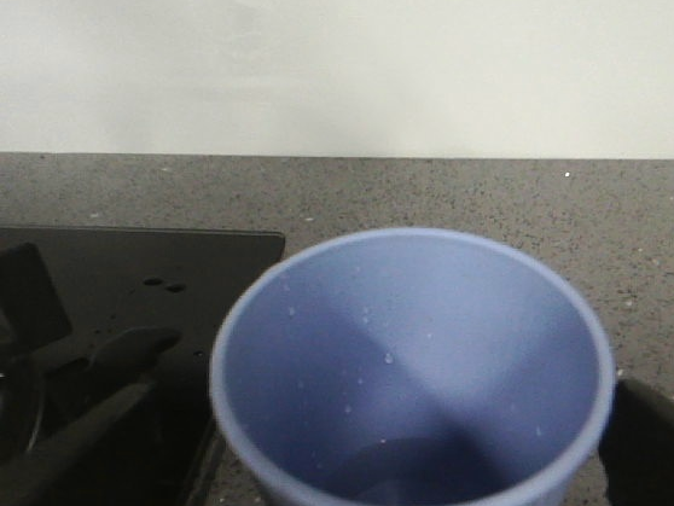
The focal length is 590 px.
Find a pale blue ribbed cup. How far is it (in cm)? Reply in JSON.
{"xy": [414, 378], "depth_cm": 15.5}
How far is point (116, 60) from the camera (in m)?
0.381
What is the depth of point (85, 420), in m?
0.087
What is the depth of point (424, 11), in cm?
35.1
